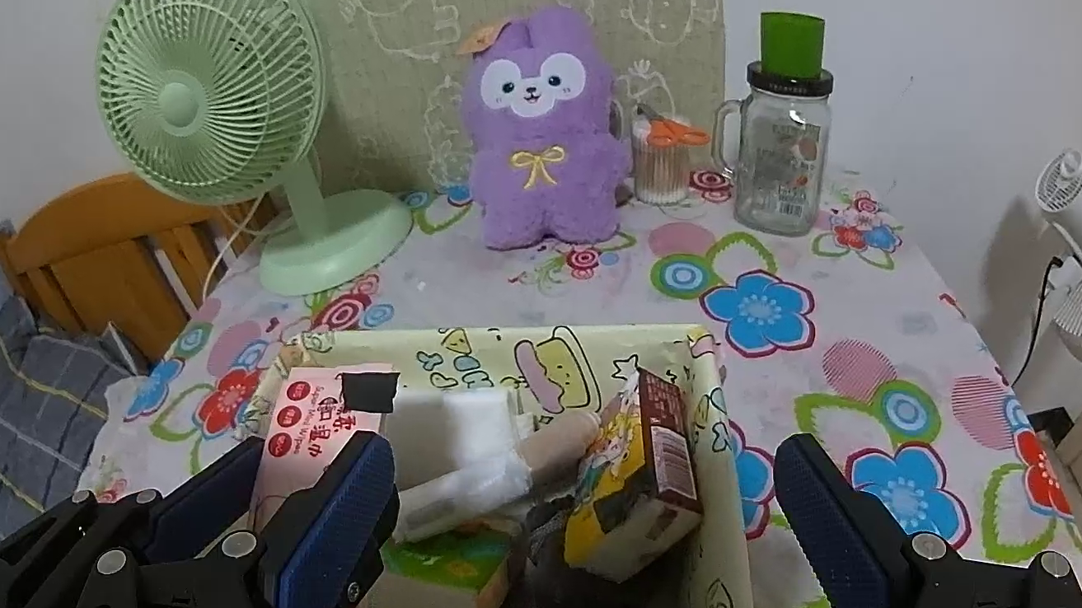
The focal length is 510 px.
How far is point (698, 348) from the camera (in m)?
0.196
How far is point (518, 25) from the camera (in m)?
0.426
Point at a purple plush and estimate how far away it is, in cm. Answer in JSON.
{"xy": [547, 164], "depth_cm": 40.3}
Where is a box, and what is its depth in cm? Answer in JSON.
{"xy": [639, 506], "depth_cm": 14.8}
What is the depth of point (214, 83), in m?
0.259
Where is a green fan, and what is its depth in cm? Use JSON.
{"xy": [213, 78], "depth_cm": 25.7}
